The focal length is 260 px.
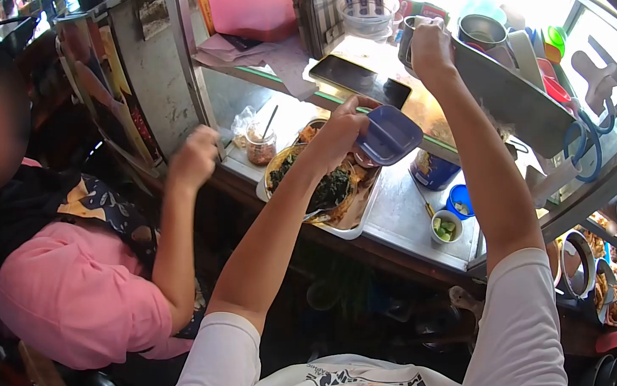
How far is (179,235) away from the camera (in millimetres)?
400

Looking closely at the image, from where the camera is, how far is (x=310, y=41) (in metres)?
0.397

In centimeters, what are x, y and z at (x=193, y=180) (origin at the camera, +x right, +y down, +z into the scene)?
(-20.9, -1.8, 44.1)

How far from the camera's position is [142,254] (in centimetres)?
41.3

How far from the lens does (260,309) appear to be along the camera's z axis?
0.307m

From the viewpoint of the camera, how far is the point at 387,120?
34.4 cm

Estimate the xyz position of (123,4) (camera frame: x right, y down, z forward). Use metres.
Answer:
(-0.429, -0.391, 0.353)

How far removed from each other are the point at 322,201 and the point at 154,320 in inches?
17.43

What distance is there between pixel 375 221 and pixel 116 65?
75.4cm

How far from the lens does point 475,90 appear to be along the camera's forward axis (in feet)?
1.101

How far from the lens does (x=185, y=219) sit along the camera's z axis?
42.3 centimetres

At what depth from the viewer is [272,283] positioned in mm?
320

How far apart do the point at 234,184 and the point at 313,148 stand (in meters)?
0.553

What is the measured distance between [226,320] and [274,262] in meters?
0.095

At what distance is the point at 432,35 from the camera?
281 mm

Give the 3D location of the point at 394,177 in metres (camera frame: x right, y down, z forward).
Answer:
(0.246, -0.041, 0.722)

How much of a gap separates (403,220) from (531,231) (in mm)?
462
